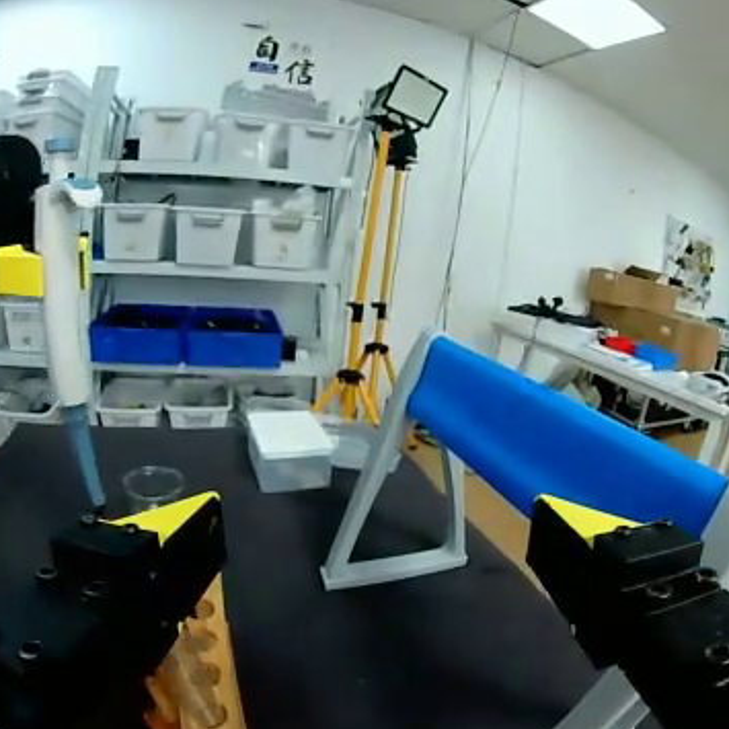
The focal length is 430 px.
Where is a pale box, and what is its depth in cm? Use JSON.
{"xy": [292, 446], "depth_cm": 56.8}
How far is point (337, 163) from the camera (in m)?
1.740
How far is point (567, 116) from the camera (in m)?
2.733
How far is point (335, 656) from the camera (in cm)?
30.9
